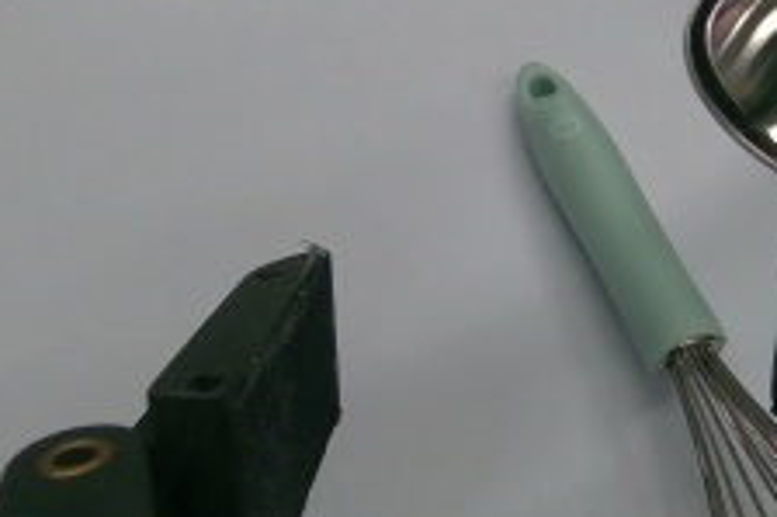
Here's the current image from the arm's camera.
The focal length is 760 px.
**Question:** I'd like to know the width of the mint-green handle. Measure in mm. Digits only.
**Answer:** 22

